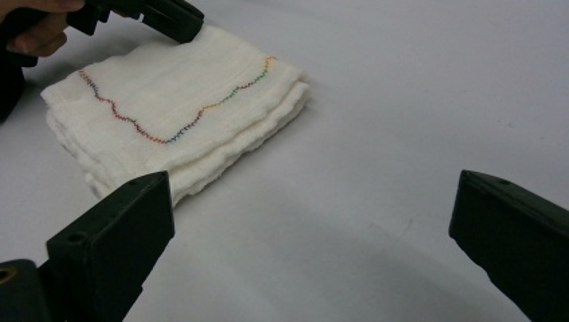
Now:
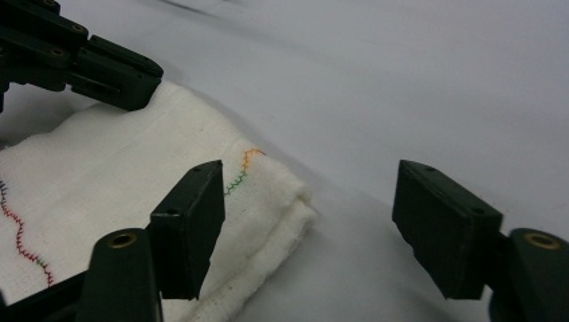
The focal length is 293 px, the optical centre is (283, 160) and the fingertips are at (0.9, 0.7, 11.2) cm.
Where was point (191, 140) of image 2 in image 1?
[229, 55]
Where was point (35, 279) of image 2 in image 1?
[127, 129]
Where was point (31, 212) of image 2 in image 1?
[119, 97]
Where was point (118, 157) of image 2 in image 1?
[177, 67]
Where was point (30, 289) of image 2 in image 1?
[124, 134]
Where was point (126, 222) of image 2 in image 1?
[188, 96]
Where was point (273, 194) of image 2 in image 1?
[284, 78]
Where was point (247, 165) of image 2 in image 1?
[268, 66]
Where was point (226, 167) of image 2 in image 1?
[253, 68]
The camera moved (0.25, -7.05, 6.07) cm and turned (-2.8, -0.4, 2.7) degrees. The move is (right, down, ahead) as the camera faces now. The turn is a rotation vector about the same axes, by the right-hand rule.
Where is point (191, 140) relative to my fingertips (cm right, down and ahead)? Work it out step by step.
Same point in image 1: (229, 55)
Lens distortion: small
With the camera's turn undone = (229, 55) rotated by (2.8, 0.4, -2.7) degrees = (225, 41)
Parallax in y = 41 - 140 = -99 px
Pixels from centre = 41 - 160 = -119 px
Depth = (focal length · move down - pixels from centre · move ahead) / parallax = (293 · (-7.05) - (-119) · 6.07) / (-99) = (-2065.65 - (-722.33)) / (-99) = -1343.32 / (-99) = 13.6 cm
Right of the camera = (x - centre x) · depth / focal length = (191 - 283) · 13.6 / 293 = -4.3 cm
Down from the camera = (y - centre y) · depth / focal length = (140 - 160) · 13.6 / 293 = -0.9 cm
From the fingertips = (right, down, depth) - fingertips = (-4.3, -0.9, 13.6) - (0.9, 0.7, 11.2) = (-5.2, -1.6, 2.4) cm
Would closing now pinch that exact spot? no
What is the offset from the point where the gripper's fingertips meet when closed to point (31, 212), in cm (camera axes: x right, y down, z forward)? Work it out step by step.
Same point in image 1: (119, 97)
Lens distortion: small
With the camera's turn undone = (119, 97) rotated by (2.8, 0.4, -2.7) degrees = (117, 90)
Parallax in y = 90 - 212 = -122 px
Pixels from centre = 90 - 160 = -70 px
Depth = (focal length · move down - pixels from centre · move ahead) / parallax = (293 · (-7.05) - (-70) · 6.07) / (-122) = (-2065.65 - (-424.9)) / (-122) = -1640.75 / (-122) = 13.4 cm
Right of the camera ≈ -11.7 cm
Down from the camera ≈ 2.4 cm
From the fingertips = (right, down, depth) - fingertips = (-11.7, 2.4, 13.4) - (0.9, 0.7, 11.2) = (-12.6, 1.7, 2.2) cm
Would closing now pinch that exact spot? no
